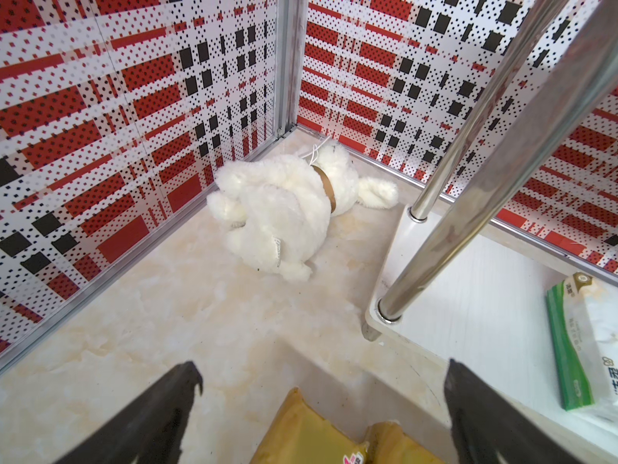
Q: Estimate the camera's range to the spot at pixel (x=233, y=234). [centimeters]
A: Close to 35.9 cm.
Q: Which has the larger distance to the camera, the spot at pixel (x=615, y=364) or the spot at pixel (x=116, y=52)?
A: The spot at pixel (x=116, y=52), I'd say.
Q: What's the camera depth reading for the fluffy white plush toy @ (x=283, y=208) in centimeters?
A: The fluffy white plush toy @ (x=283, y=208) sits about 29.5 cm away.
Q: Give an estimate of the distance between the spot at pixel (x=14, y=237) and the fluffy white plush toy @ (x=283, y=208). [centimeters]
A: Roughly 27.3 cm.
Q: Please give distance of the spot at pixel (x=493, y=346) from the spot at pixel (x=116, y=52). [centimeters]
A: approx 49.9 cm
